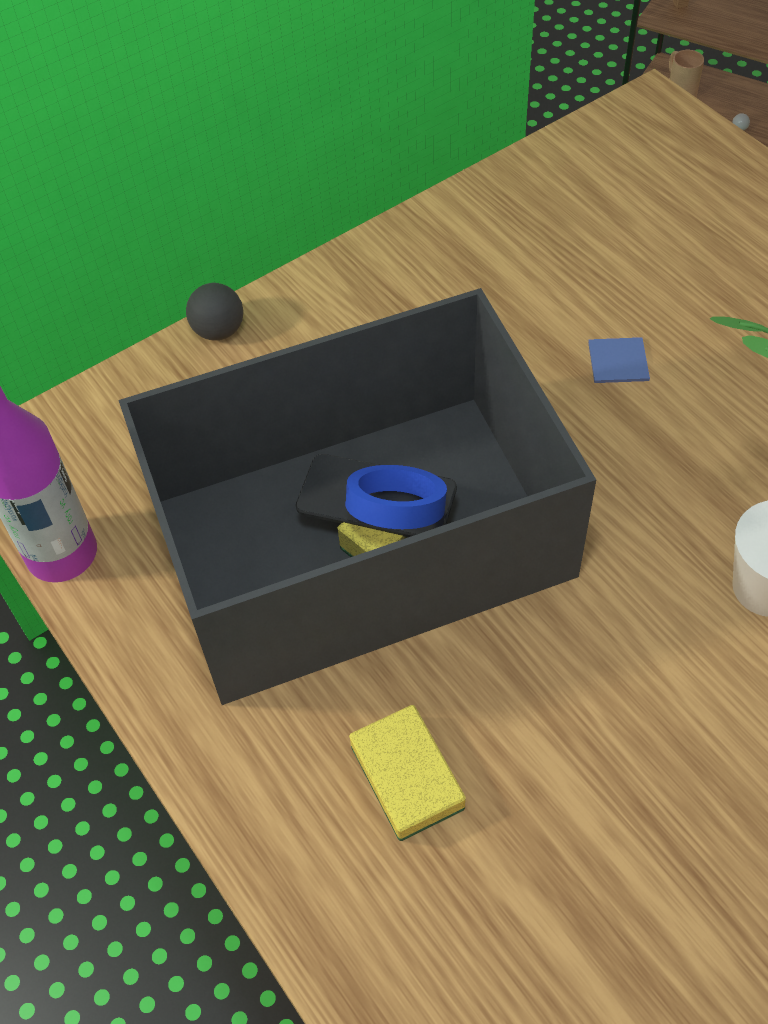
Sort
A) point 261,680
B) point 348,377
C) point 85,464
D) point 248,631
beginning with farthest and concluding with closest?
1. point 85,464
2. point 348,377
3. point 261,680
4. point 248,631

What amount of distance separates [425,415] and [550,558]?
261mm

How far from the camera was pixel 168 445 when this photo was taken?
1231mm

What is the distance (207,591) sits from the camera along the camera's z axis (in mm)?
1233

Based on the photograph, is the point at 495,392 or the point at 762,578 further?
the point at 495,392

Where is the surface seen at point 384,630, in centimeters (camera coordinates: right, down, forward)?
(0.0, 11.4, 116.6)

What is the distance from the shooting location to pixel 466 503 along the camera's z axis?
128.2cm

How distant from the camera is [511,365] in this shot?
3.913ft

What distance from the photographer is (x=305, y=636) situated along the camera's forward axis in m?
1.118

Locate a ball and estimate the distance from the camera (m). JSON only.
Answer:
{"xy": [214, 311], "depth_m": 1.379}

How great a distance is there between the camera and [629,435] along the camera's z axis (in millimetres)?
1328

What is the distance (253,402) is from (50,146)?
20.51 inches

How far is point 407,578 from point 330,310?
46.9 cm

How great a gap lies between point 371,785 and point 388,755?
34mm

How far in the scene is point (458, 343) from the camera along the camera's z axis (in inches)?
50.13

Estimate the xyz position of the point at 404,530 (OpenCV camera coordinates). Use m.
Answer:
(0.021, 0.019, 1.209)

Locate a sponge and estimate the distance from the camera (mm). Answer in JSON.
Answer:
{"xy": [407, 772], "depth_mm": 1089}

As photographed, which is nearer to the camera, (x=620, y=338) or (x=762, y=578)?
(x=762, y=578)

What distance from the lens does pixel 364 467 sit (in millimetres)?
1255
